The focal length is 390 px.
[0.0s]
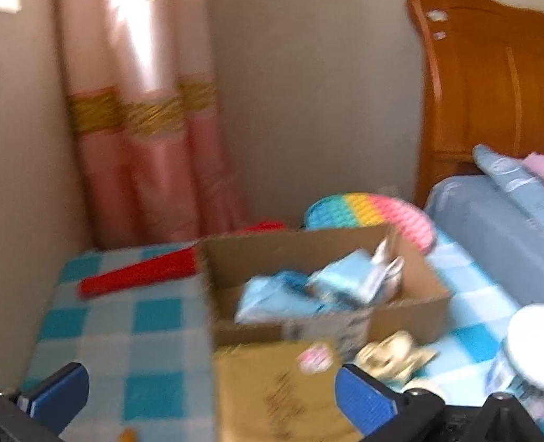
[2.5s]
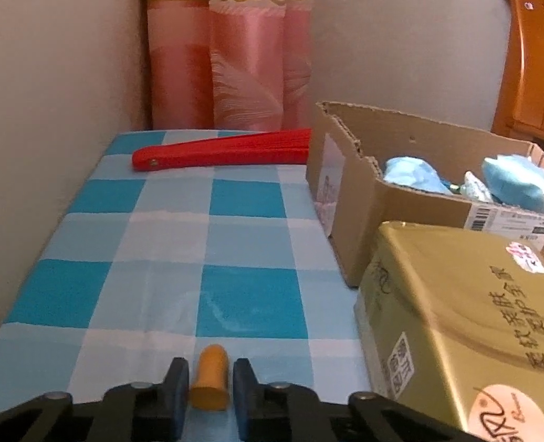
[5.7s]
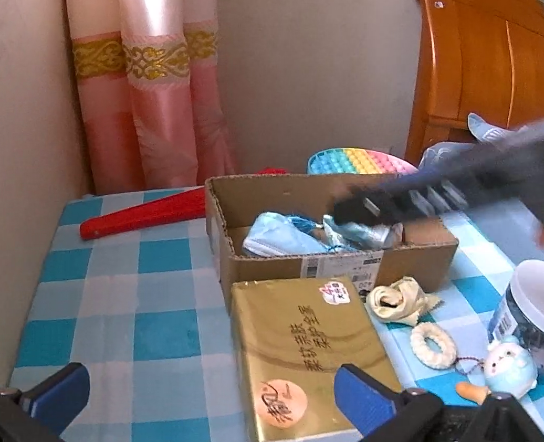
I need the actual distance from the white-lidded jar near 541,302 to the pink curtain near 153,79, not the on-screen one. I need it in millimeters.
Looks like 517 millimetres.
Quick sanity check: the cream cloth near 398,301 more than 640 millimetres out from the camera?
Nope
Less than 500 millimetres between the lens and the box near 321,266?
Yep
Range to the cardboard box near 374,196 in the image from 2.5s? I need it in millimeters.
That's 185 millimetres.
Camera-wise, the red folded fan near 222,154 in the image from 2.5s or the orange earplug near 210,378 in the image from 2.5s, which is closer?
The orange earplug is nearer.
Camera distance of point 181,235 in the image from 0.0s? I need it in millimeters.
598 millimetres or so.
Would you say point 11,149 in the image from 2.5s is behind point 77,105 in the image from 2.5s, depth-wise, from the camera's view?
Nope
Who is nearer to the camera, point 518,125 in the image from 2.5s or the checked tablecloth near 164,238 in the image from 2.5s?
Pretty sure it's the checked tablecloth near 164,238 in the image from 2.5s.
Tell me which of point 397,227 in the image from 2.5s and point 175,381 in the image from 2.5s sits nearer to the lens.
Should be point 175,381 in the image from 2.5s.
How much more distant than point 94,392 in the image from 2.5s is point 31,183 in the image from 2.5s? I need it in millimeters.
Just about 68 millimetres.
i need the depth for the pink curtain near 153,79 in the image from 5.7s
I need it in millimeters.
Around 496 millimetres.
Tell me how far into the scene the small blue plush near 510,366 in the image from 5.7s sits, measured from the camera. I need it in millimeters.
249 millimetres or so.
